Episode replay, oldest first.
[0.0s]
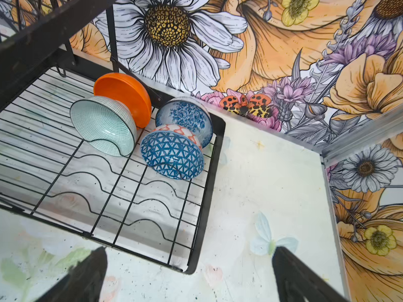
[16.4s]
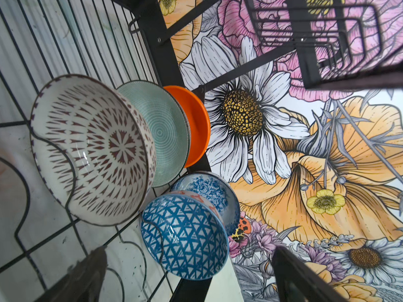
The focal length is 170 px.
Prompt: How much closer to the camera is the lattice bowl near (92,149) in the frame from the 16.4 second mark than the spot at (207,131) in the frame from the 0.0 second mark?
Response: 18.1cm

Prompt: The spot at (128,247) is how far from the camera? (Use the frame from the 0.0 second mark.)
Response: 26.8cm

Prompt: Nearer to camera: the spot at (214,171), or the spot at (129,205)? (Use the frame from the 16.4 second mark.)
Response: the spot at (129,205)

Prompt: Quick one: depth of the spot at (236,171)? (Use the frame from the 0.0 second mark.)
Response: 41.2cm

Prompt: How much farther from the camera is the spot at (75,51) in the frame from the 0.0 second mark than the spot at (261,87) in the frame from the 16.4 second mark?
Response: 9.5cm

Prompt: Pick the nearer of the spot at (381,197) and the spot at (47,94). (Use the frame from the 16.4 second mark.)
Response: the spot at (47,94)

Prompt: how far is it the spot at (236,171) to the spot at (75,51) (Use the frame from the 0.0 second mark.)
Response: 52.9cm

